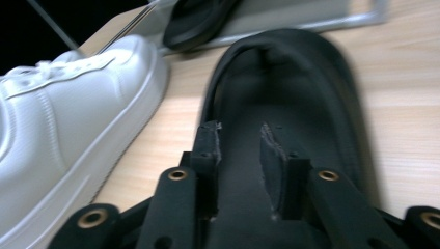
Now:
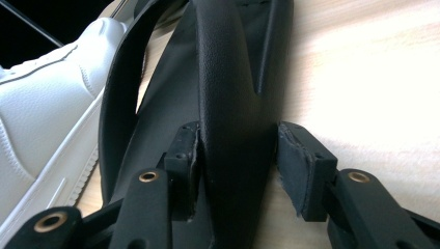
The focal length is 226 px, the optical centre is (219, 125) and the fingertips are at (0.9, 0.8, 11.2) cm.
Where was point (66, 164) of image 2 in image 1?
[92, 163]
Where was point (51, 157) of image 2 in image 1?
[82, 154]
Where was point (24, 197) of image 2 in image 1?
[54, 188]
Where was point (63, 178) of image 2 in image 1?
[88, 176]
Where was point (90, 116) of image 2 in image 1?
[120, 122]
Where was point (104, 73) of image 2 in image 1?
[135, 85]
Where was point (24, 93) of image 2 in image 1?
[70, 94]
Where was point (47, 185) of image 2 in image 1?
[75, 179]
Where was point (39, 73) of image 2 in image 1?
[84, 77]
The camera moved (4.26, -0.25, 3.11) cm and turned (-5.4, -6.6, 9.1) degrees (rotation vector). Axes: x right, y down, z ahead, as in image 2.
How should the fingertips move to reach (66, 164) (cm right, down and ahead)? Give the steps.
Match in image 1: (92, 163)
Lens distortion: small
Without the rotation = (92, 163) rotated by (5.4, 6.6, -9.1) degrees = (131, 156)
Parallax in x = 131 − 66 = 65 px
Pixels from centre = 131 − 219 = -88 px
Depth = (focal length × move right − pixels from centre × move ahead) / parallax = (226 × 4.26 − (-88) × 3.11) / 65 = (962.76 − (-273.68)) / 65 = 1236.44 / 65 = 19.0 cm
Right of the camera = (x − centre x) × depth / focal length = (66 − 219) × 19.0 / 226 = -12.9 cm
Down from the camera = (y − centre y) × depth / focal length = (164 − 125) × 19.0 / 226 = 3.3 cm
Offset = (right, down, depth) − fingertips = (-12.9, 3.3, 19.0) − (0.9, 0.8, 11.2) = (-13.8, 2.5, 7.8) cm
Is that point where the fingertips would close? no
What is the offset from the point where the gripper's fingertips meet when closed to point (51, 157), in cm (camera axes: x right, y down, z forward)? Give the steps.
Match in image 1: (82, 154)
Lens distortion: small
Without the rotation = (82, 154) rotated by (5.4, 6.6, -9.1) degrees = (121, 149)
Parallax in x = 121 − 51 = 70 px
Pixels from centre = 121 − 219 = -98 px
Depth = (focal length × move right − pixels from centre × move ahead) / parallax = (226 × 4.26 − (-98) × 3.11) / 70 = (962.76 − (-304.78)) / 70 = 1267.54 / 70 = 18.1 cm
Right of the camera = (x − centre x) × depth / focal length = (51 − 219) × 18.1 / 226 = -13.5 cm
Down from the camera = (y − centre y) × depth / focal length = (157 − 125) × 18.1 / 226 = 2.6 cm
Offset = (right, down, depth) − fingertips = (-13.5, 2.6, 18.1) − (0.9, 0.8, 11.2) = (-14.4, 1.8, 6.9) cm
Is that point where the fingertips would close? no
